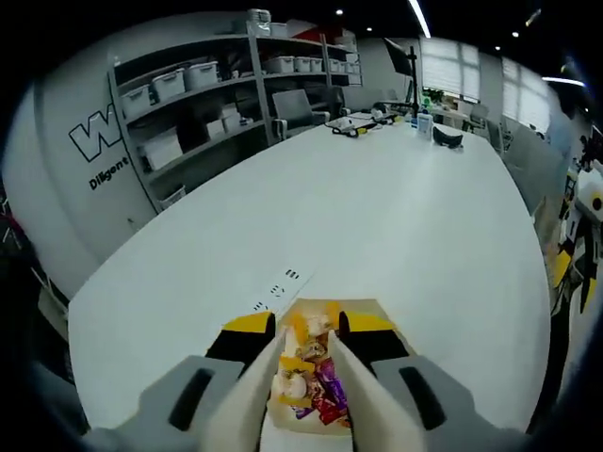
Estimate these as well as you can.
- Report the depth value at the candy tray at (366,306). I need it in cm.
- 25.9 centimetres
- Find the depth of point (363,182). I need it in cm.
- 56.6 centimetres
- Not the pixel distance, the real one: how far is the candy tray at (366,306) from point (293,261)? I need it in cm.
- 16.6 centimetres
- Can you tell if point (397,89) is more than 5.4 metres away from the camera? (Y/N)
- N
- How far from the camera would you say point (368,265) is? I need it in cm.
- 34.2 centimetres
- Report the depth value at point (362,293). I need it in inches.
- 11.9 inches
